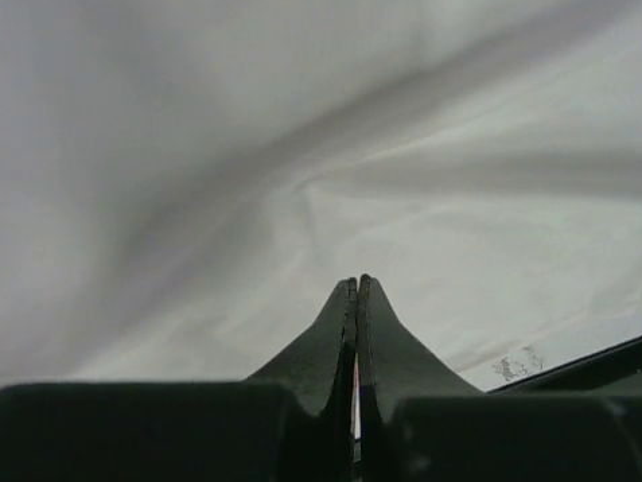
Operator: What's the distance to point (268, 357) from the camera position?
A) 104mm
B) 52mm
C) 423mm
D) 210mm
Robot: D
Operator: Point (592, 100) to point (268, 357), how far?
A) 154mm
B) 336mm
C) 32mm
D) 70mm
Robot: A
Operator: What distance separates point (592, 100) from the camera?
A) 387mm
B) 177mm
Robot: B
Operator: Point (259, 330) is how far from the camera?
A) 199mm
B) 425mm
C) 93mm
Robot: A
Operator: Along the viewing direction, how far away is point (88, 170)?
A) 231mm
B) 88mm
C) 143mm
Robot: C
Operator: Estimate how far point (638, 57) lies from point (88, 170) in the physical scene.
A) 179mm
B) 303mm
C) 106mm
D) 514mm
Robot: A
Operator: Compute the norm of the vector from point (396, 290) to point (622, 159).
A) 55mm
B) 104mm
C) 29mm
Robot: B
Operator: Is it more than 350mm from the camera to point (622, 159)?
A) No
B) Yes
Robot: A
